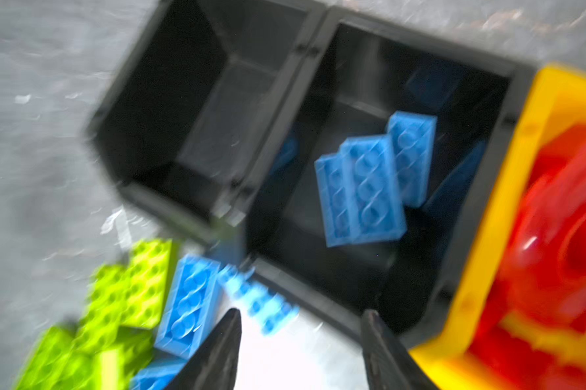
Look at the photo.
Looking from the camera, where would a wedge on the lime green lego at (150, 271) stop it from drifting sideways into the blue brick at (410, 128), left or right?
Right
Knock the lime green lego at (150, 271) into the green brick at (44, 366): which way does the green brick at (44, 366) go on camera, left or right?
Left
Where would you grab the blue brick at (410, 128), its left or right side, to pull it in toward the middle of the image?
Left
Seen from the wrist camera, if a straight sideways move brings the gripper against the green brick at (44, 366), which side of the green brick at (44, 366), right or left, gets touched?
Right
